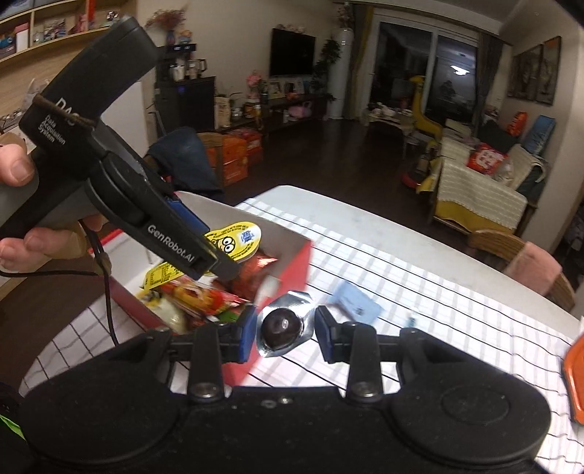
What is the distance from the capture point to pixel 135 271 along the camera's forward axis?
1.413 ft

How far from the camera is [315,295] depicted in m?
0.442

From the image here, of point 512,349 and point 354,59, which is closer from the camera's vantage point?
point 512,349

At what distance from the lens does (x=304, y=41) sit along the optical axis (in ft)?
10.231

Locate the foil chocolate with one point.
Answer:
(283,326)

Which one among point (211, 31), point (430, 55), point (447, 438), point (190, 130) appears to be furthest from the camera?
point (430, 55)

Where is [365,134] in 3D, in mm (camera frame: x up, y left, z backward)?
(1720, -1153, -3688)

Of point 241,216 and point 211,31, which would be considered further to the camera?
point 211,31

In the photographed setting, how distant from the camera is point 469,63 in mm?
2839

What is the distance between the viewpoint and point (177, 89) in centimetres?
173.3

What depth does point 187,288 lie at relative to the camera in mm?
328

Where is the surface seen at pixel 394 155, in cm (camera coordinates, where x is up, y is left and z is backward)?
(118.0, -132.3, -308.4)

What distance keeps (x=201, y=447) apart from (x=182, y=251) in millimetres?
113

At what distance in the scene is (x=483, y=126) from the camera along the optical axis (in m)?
3.149

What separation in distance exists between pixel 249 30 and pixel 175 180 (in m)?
2.656

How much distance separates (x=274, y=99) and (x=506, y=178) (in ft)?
9.312

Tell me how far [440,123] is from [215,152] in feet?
14.148

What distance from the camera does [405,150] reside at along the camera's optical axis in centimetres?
300.3
